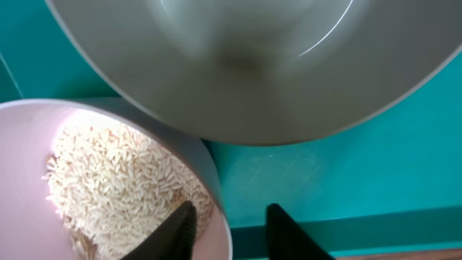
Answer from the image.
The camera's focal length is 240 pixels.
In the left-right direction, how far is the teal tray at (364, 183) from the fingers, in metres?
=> Right 0.076m.
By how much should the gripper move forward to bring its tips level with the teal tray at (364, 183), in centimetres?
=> Roughly 3.5cm.
